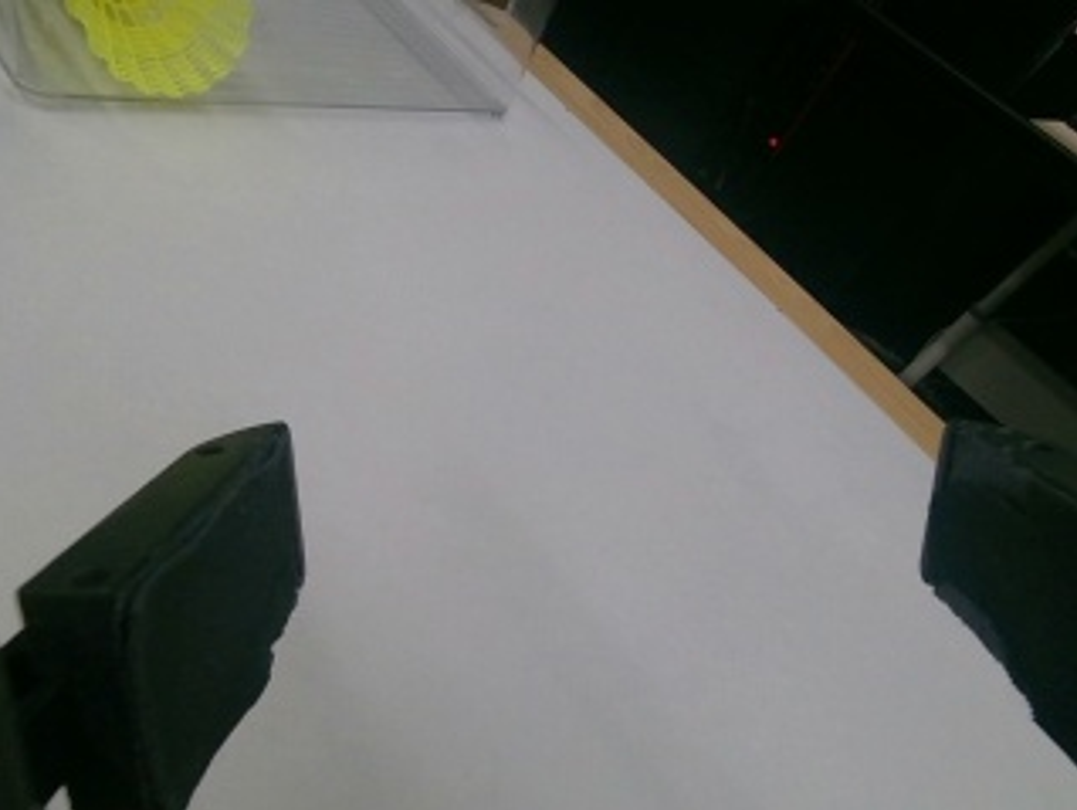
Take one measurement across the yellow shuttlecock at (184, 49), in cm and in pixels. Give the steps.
Physical span ≈ 5.6 cm
Opposite edges: (93, 49), (245, 49)
Span in the image = 245 - 93 = 152 px
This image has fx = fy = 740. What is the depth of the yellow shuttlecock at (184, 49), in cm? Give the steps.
Distance = focal length × physical span / span in the image = 740 × 5.6 / 152 = 27.3 cm
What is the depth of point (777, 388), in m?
0.369
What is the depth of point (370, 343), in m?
0.264
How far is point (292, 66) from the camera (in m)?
0.324
